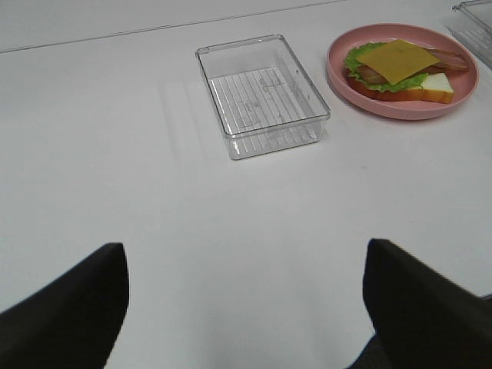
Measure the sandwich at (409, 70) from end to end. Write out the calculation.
Real size ≈ 15.9 cm
Opposite edges: (345, 68), (458, 72)
Apparent size = √((458 − 345)² + (72 − 68)²) = 113 px
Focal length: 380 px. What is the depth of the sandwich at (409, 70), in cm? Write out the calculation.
Depth = focal length × real size ÷ apparent size = 380 × 15.9 ÷ 113 = 53.5 cm
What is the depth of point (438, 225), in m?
0.408
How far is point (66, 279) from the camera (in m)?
0.092
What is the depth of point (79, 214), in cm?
42.5
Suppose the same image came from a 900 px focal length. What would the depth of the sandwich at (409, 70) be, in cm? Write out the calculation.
Depth = focal length × real size ÷ apparent size = 900 × 15.9 ÷ 113 = 126.6 cm
